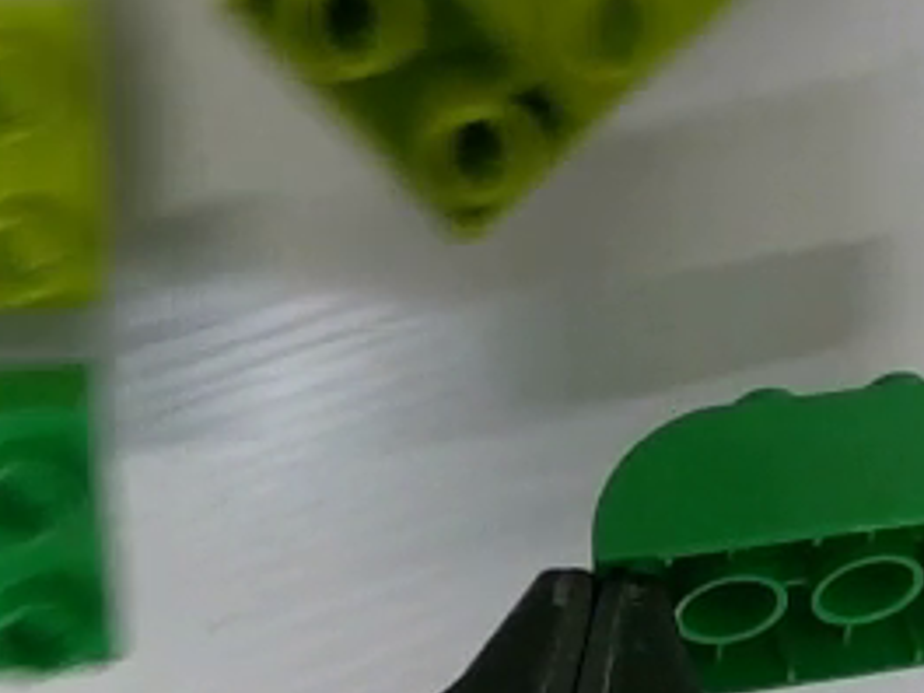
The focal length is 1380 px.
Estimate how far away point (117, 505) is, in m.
0.174
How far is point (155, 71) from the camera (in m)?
0.148
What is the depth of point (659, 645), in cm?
11.8
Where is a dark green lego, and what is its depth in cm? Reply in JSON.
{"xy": [824, 530], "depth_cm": 14.5}
